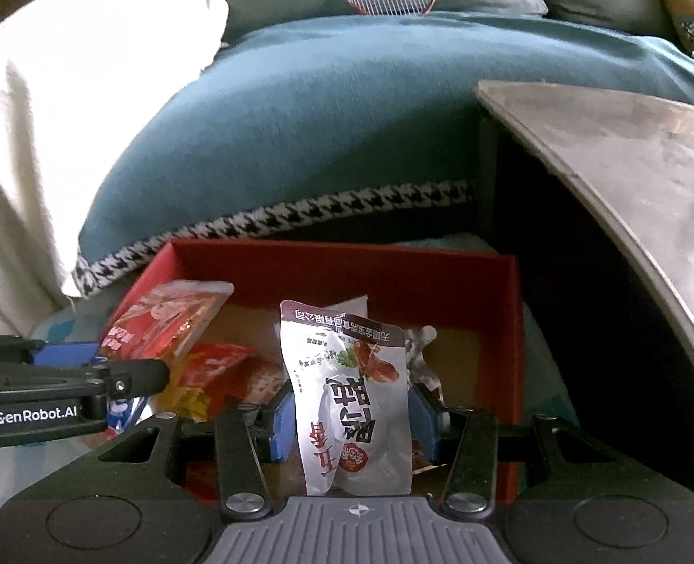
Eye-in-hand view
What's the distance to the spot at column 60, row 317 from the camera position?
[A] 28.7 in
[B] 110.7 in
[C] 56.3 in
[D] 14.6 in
D
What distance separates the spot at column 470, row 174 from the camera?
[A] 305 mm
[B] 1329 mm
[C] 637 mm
A
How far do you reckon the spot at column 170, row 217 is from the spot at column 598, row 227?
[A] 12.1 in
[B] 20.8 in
A
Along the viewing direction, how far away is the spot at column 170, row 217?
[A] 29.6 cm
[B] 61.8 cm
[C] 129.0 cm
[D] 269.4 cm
A
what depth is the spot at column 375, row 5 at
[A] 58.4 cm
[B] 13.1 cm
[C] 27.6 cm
A
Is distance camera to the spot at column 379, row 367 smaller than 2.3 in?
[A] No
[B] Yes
A
